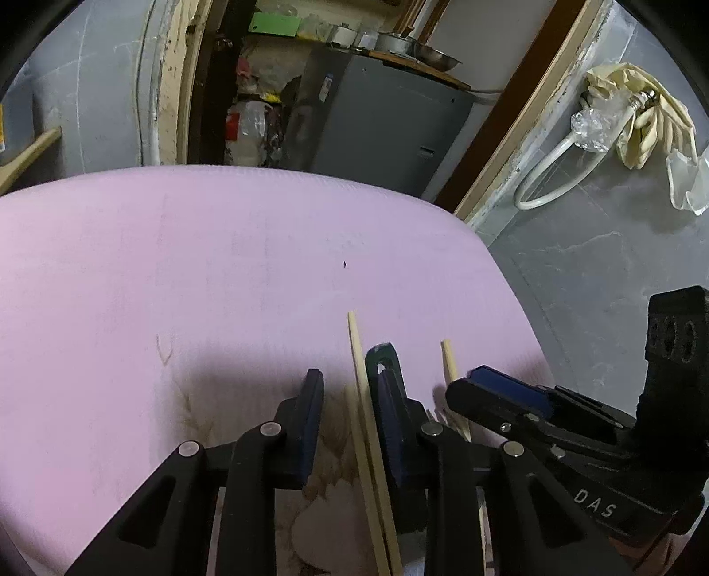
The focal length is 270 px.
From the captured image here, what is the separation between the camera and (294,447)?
0.072 metres

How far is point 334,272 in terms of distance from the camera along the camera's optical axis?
6.24 inches

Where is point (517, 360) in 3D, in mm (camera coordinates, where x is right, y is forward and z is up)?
(126, 176, -39)

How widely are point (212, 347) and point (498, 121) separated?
0.754 metres

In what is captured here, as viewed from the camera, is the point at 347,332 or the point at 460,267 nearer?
the point at 347,332

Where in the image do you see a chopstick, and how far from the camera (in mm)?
(360, 376), 134 mm

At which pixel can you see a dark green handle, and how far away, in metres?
(384,360), 0.144 metres

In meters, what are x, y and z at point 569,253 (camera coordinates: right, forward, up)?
(0.527, 0.492, 0.134)

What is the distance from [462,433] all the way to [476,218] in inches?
26.03

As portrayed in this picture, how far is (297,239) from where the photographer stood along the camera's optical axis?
0.158m

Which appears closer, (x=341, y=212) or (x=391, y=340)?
(x=391, y=340)

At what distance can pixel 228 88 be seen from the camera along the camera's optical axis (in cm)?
77.7

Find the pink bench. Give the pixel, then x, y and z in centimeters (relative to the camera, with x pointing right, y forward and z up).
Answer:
(200, 266), at (-7.9, 12.8, 2.3)

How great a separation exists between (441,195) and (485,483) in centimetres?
80.3

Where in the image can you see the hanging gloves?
[642, 114]

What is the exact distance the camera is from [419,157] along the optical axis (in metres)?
0.870

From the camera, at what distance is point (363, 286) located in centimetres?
16.2

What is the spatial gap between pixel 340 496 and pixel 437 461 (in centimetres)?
6.1

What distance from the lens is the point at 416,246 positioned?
0.641ft

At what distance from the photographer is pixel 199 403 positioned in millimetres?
100

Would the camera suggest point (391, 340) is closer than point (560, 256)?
Yes
